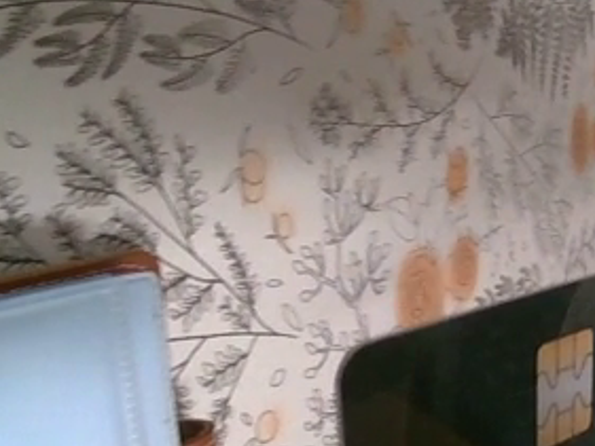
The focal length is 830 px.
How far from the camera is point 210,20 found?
205 millimetres

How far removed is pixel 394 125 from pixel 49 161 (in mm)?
140

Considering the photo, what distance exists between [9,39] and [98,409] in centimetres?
6.8

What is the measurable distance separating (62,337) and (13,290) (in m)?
0.011

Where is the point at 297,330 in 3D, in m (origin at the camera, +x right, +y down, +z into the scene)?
(0.000, 0.031, 0.236)

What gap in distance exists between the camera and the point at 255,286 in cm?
22.0

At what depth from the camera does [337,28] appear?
0.820ft

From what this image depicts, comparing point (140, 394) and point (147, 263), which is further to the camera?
point (147, 263)

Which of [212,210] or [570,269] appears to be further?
[570,269]

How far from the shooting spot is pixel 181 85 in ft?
0.648

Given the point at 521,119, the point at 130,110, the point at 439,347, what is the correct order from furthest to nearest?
the point at 521,119 → the point at 130,110 → the point at 439,347

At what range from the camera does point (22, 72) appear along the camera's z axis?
6.43 inches

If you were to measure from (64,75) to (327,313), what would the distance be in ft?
0.355

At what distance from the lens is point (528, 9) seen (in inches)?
15.20

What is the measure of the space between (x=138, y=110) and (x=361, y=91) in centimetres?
9.4

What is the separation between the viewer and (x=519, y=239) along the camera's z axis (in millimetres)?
388

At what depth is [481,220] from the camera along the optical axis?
348 mm

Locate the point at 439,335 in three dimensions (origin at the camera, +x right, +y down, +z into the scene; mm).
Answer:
(12, 9, 68)

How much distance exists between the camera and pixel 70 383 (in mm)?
154

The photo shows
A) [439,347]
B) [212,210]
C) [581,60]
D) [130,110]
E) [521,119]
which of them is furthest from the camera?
[581,60]

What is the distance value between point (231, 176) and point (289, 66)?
1.53 inches

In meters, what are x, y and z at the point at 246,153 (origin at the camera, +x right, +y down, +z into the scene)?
(-0.012, -0.017, 0.216)
